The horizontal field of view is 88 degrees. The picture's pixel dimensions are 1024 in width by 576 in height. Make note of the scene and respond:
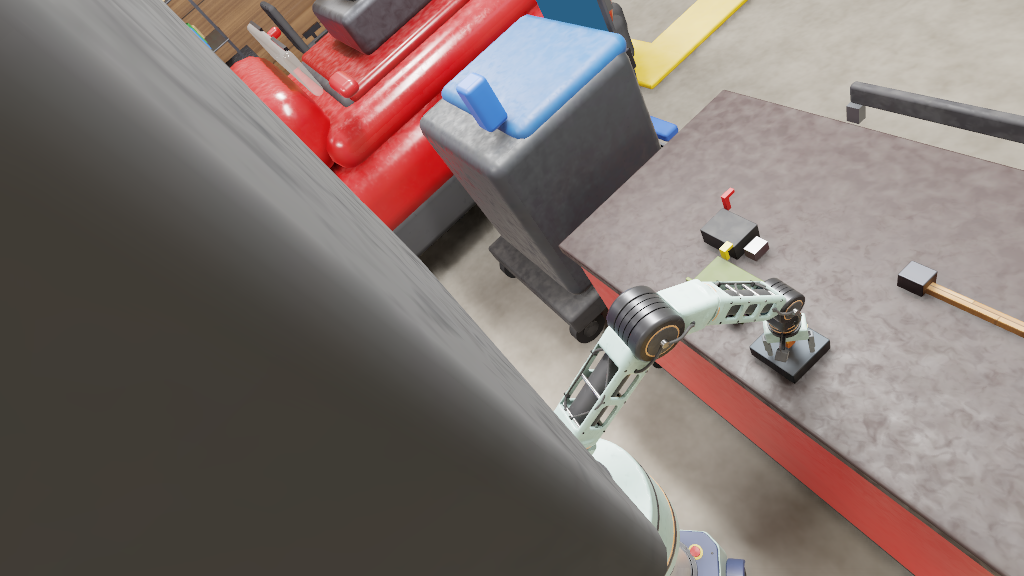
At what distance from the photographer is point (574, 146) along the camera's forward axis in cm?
208.8

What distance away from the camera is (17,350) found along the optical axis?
71 millimetres

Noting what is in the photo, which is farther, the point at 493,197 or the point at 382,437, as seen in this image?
the point at 493,197

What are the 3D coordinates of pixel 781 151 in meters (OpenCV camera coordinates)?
(0.877, -0.444, 1.731)

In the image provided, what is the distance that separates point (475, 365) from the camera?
0.555 ft

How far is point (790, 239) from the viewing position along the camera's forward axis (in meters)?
1.540

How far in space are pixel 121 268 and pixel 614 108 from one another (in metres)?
2.193

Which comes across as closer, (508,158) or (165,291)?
(165,291)

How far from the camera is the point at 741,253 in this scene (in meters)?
1.575

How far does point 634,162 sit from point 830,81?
1552 millimetres

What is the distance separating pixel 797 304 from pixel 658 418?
138.1 cm

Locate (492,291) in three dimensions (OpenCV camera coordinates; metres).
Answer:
(-0.121, 0.022, 3.313)

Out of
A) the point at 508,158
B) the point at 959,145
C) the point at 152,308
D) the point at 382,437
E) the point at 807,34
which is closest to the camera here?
the point at 152,308

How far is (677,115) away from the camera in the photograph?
134.49 inches

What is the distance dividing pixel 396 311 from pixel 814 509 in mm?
2249

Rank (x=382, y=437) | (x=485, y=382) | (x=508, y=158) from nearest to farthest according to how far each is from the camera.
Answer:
(x=382, y=437)
(x=485, y=382)
(x=508, y=158)

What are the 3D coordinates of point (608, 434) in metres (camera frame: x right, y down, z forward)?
(0.442, 0.670, 2.434)

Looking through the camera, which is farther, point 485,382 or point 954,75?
point 954,75

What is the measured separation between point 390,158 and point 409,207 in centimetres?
30.4

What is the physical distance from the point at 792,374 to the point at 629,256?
2.147 ft

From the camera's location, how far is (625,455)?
1261 mm

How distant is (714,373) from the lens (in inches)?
64.05

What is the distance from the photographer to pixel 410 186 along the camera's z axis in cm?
302.6
